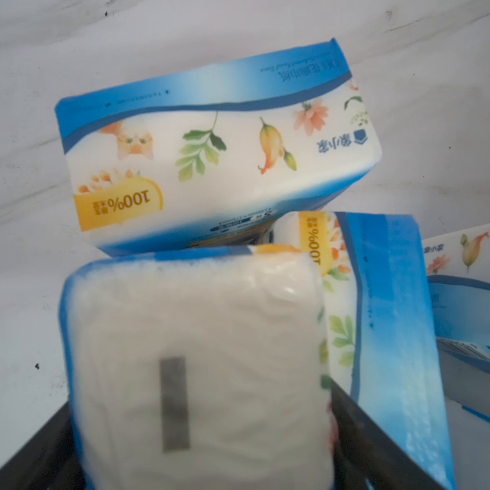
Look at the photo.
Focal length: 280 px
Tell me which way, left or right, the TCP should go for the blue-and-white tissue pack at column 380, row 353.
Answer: right
